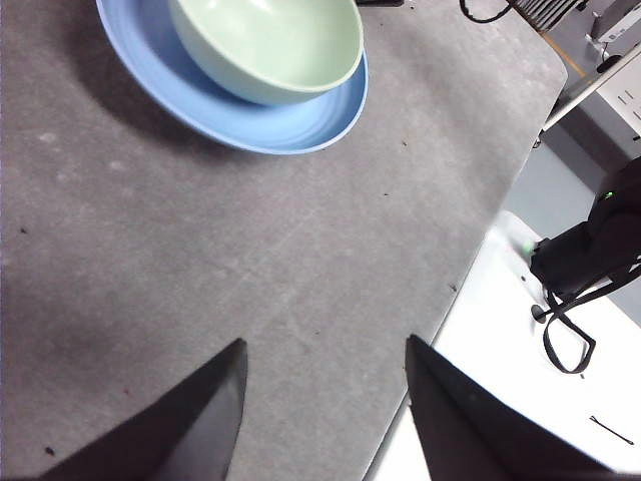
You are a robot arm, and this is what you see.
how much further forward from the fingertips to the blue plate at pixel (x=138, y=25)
0.279 m.
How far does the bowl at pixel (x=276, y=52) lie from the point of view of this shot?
0.388 m.
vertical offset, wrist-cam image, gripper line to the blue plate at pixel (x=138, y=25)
Up by 0.103 m.
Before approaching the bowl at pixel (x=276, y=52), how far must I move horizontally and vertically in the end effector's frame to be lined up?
Left by 0.045 m / up by 0.085 m.
